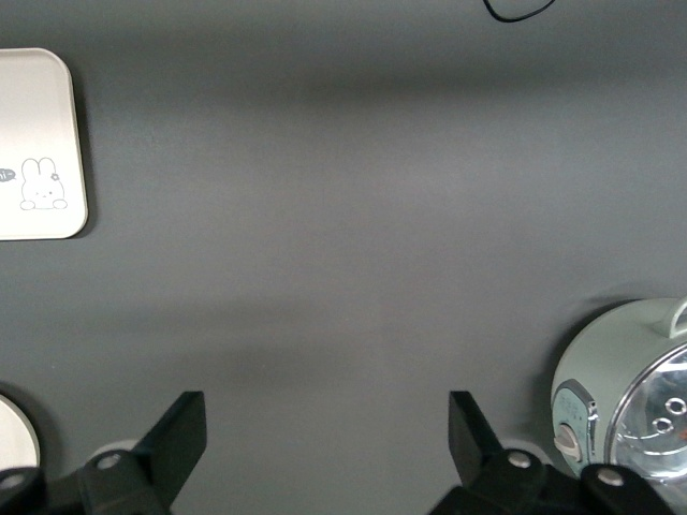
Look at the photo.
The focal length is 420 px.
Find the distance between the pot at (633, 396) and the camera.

around 0.389 m

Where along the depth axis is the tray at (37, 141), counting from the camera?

around 0.505 m

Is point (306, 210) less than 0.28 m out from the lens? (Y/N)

N

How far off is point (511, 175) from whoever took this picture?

around 0.498 m

